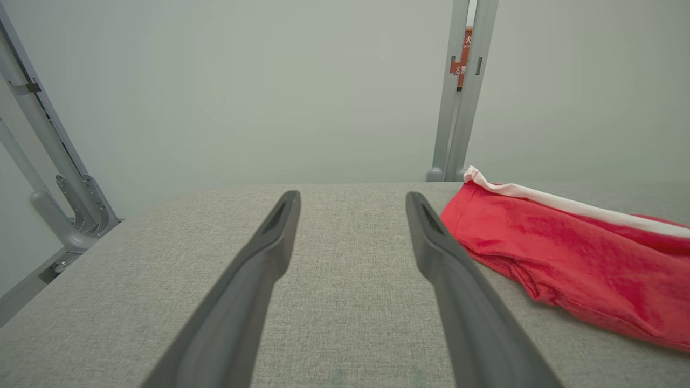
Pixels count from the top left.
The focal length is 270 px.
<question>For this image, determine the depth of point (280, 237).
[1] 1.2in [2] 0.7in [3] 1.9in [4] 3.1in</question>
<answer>4</answer>
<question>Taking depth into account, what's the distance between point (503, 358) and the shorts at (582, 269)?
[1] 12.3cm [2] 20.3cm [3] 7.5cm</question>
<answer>2</answer>
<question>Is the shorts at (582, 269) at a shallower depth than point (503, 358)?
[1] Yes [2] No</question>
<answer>2</answer>
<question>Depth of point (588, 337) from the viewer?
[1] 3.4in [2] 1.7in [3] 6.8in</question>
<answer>3</answer>
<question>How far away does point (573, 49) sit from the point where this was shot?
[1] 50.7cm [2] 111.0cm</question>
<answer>1</answer>
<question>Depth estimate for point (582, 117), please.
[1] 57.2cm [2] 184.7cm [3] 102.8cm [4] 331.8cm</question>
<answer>1</answer>
